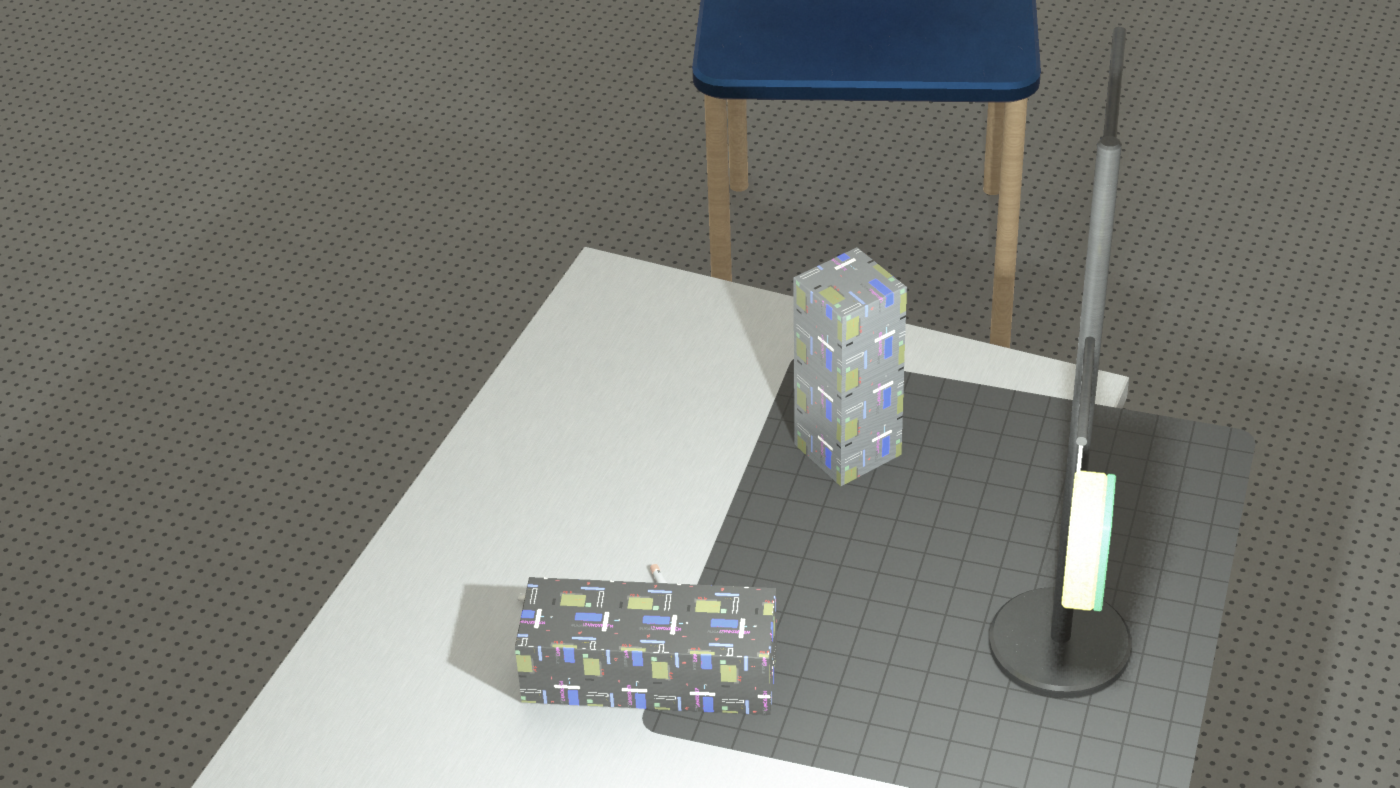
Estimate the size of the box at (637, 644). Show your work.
Actual size ≈ 20.9 cm
Endpoints: (516, 638), (775, 651)
Size in the image = √((775 - 516)² + (651 - 638)²) = 259 px
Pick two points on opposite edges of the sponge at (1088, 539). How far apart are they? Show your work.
Actual size ≈ 9.7 cm
Endpoints: (1081, 608), (1096, 473)
Size in the image = √((1096 - 1081)² + (608 - 473)²) = 136 px
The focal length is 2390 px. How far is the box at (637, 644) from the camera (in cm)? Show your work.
Distance = focal length · actual size / size in the image = 2390 · 20.9 / 259 = 192.9 cm
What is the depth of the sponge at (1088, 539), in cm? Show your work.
Distance = focal length · actual size / size in the image = 2390 · 9.7 / 136 = 170.5 cm
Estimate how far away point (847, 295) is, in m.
2.04
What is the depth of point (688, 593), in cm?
196.0
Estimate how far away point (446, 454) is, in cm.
219.8
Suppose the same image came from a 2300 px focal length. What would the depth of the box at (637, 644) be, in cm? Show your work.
Distance = focal length · actual size / size in the image = 2300 · 20.9 / 259 = 185.6 cm
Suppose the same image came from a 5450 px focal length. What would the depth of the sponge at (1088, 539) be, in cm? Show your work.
Distance = focal length · actual size / size in the image = 5450 · 9.7 / 136 = 388.7 cm
